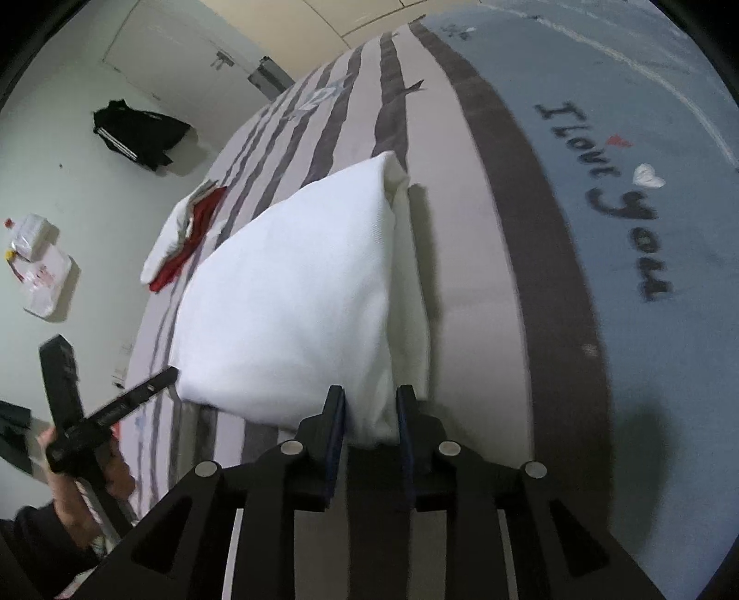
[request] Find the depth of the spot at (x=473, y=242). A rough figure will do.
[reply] 159 millimetres
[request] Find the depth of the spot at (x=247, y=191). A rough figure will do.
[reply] 431 millimetres
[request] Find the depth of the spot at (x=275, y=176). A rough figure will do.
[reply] 384 millimetres
